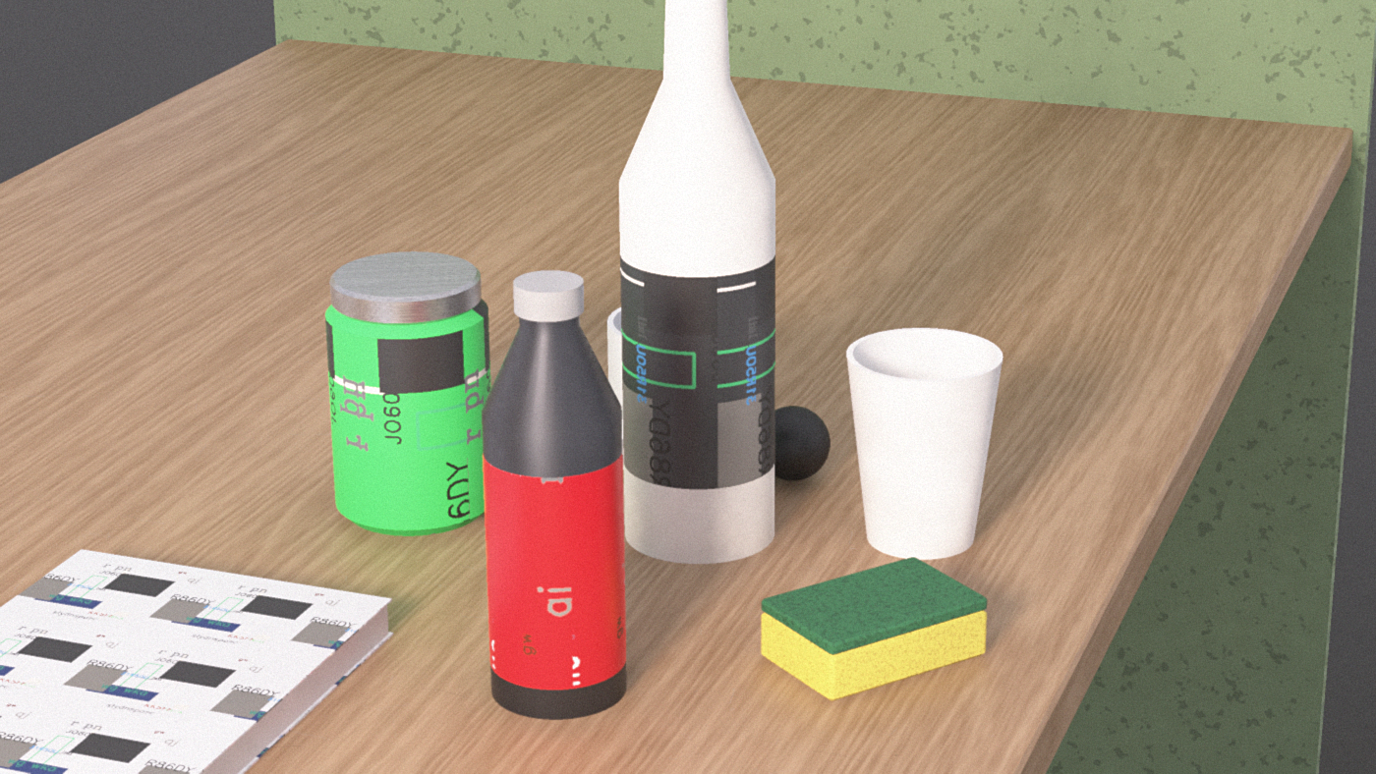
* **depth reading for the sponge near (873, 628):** 4.2 feet
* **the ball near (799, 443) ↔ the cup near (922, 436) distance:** 0.4 feet
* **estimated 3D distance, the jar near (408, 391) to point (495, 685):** 0.7 feet
